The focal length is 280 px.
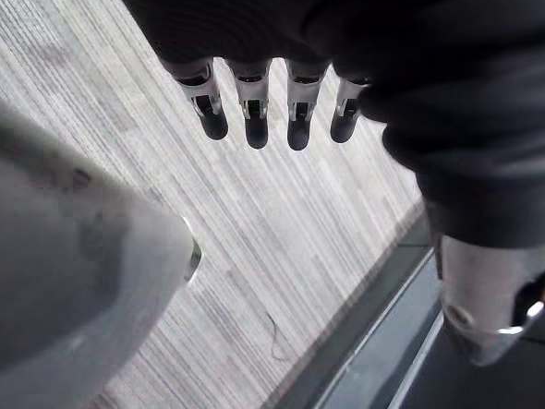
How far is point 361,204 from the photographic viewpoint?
2.555 ft

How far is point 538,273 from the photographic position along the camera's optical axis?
64 millimetres

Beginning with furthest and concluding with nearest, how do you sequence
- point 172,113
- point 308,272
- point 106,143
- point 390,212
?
1. point 390,212
2. point 308,272
3. point 172,113
4. point 106,143

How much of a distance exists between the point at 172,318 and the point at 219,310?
8.5cm

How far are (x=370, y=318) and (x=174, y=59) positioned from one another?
2.046 feet

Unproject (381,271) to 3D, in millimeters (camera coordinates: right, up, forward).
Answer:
(302, -187, 764)

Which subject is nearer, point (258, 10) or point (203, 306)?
point (258, 10)

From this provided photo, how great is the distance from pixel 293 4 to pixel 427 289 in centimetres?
74.3

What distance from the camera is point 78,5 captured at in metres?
0.515

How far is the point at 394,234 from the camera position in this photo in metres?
0.823

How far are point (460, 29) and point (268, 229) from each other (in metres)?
0.591

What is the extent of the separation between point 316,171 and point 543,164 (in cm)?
67.8

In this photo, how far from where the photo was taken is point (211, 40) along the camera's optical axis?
3.35 inches

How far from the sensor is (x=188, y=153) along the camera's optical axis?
0.569 meters

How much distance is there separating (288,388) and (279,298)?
0.182 meters

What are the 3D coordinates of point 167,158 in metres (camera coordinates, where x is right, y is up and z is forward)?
(-0.195, 0.086, 0.548)

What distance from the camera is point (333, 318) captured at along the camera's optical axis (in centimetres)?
67.1

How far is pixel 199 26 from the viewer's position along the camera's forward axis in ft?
0.260

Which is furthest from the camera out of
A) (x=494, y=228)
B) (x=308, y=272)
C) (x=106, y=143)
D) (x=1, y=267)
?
(x=308, y=272)

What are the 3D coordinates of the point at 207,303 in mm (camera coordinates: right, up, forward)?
(-122, -187, 541)

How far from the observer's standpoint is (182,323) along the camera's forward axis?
1.688 ft

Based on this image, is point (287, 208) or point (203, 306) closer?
point (203, 306)

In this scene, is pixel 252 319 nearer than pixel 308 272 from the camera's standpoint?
Yes
